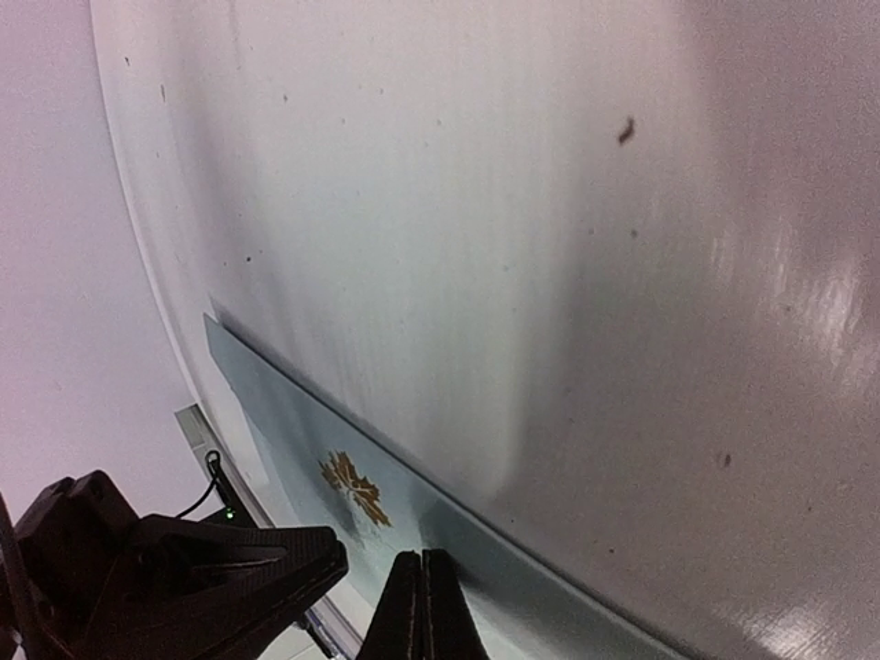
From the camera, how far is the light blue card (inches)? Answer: 5.2 in
